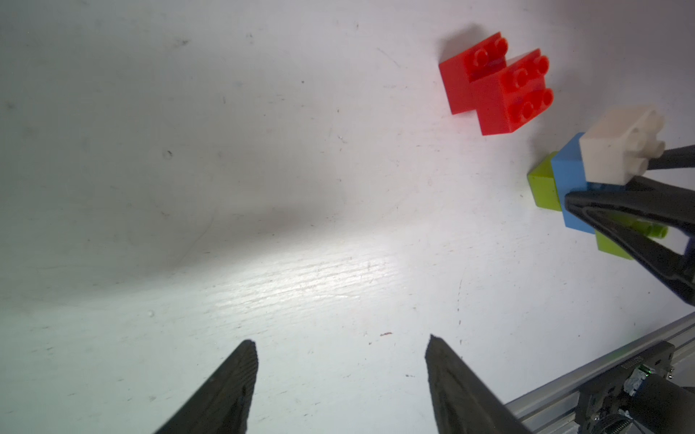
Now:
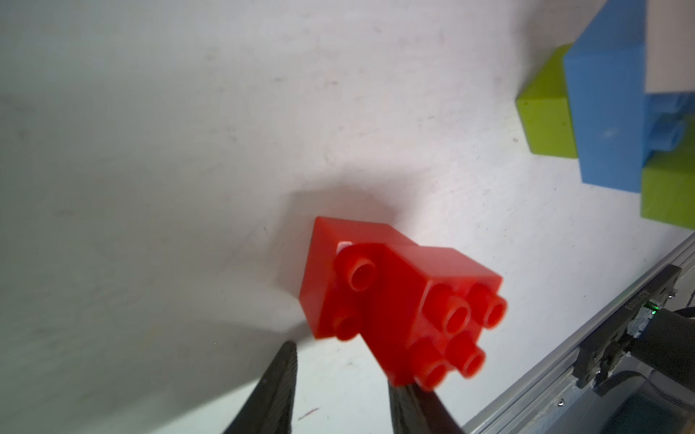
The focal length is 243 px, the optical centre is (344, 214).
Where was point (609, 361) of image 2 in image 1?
[607, 412]
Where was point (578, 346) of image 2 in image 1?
[577, 390]
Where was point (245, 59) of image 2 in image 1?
[412, 135]
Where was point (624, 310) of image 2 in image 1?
[620, 368]
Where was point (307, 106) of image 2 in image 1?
[428, 157]
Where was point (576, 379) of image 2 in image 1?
[577, 425]
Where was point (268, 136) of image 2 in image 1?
[411, 166]
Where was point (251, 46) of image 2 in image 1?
[415, 131]
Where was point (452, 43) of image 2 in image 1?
[492, 142]
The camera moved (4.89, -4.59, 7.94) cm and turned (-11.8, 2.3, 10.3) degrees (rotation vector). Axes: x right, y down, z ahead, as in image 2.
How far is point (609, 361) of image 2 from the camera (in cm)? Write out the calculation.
Match in image 1: (607, 412)
Lens distortion: small, but non-square pixels can throw off triangulation
Estimated depth ≈ 26.3 cm
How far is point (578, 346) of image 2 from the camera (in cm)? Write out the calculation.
Match in image 1: (577, 390)
Lens distortion: small, but non-square pixels can throw off triangulation
Estimated depth ≈ 24.9 cm
